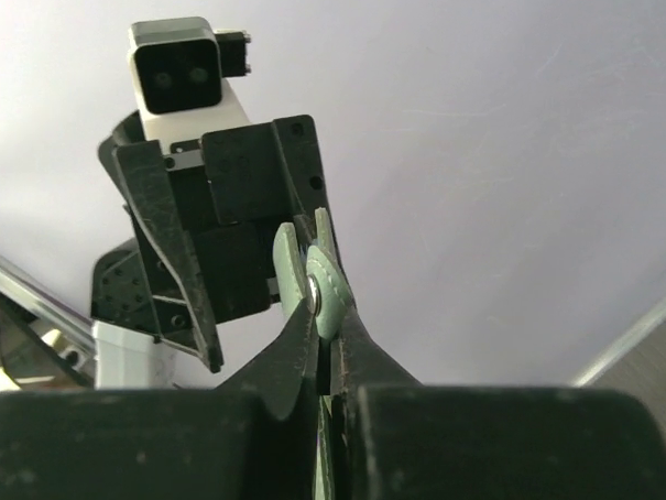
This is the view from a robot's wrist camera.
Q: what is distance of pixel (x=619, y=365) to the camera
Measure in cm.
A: 58.1
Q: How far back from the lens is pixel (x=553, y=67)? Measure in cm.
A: 58.0
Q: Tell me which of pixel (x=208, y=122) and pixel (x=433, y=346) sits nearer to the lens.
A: pixel (x=208, y=122)
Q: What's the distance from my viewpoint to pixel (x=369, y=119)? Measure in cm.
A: 62.1
